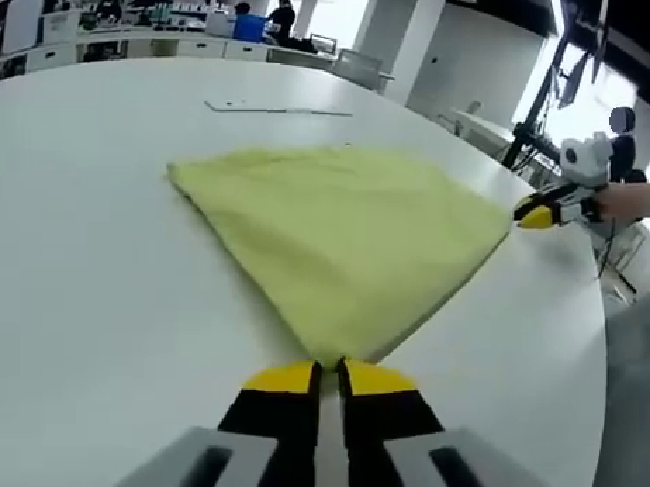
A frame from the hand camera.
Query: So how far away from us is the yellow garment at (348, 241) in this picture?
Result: about 0.7 ft
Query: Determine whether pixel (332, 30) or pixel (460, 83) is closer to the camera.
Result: pixel (460, 83)
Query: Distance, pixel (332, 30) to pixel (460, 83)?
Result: about 8.8 ft
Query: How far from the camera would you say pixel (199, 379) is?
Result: about 0.4 ft
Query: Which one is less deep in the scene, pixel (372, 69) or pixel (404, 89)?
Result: pixel (372, 69)
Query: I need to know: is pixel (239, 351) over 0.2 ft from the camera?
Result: yes
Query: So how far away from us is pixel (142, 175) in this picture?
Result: about 0.7 ft
